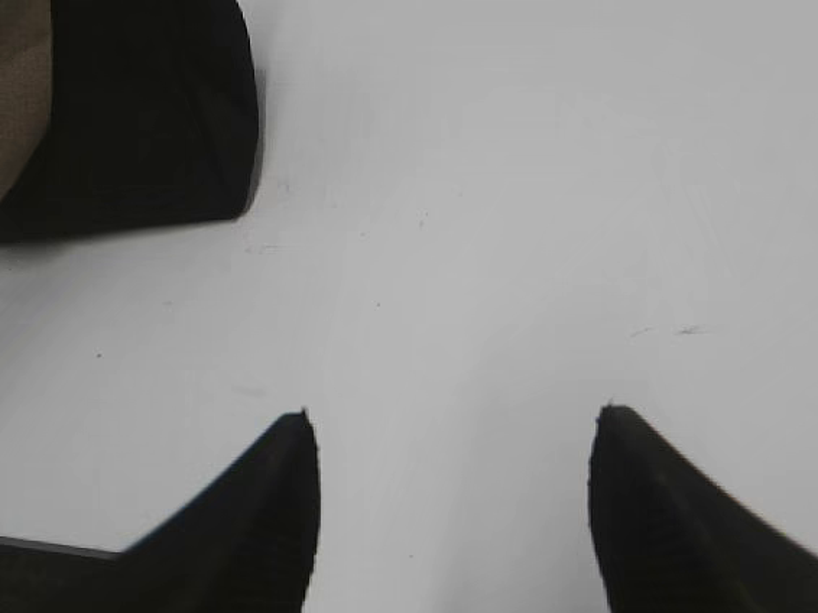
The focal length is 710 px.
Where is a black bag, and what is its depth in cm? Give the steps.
Location: (146, 117)
Endpoints: (49, 122), (259, 122)
Span in the image = 259 - 49 = 210 px
True span ≈ 11.9 cm
Depth = focal length · true span / span in the image = 710 · 11.9 / 210 = 40.2 cm
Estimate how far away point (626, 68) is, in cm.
51.7
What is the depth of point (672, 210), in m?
0.436
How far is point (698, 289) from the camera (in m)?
0.401
